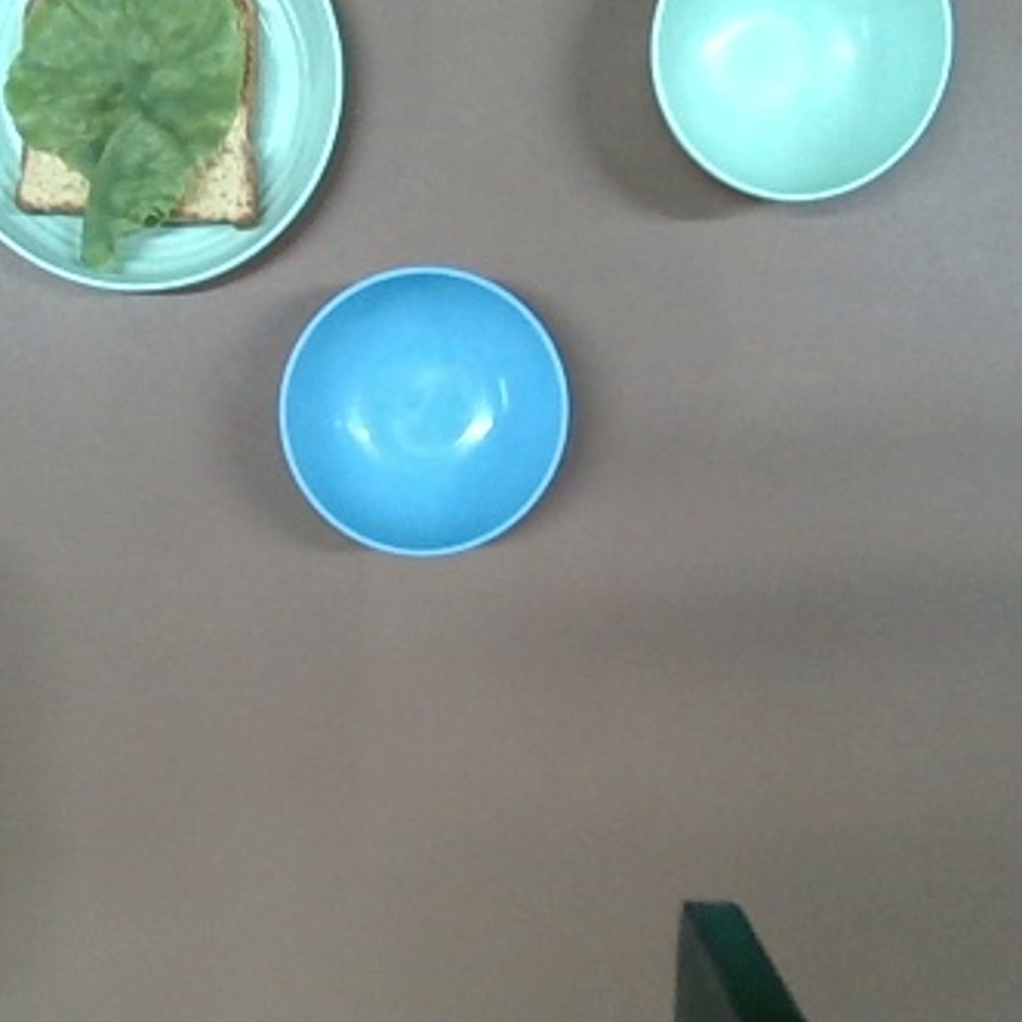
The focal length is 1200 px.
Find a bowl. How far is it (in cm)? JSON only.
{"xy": [801, 16], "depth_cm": 56.6}
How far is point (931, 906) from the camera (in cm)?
65.9
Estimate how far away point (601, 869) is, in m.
0.65
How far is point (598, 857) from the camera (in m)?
0.65
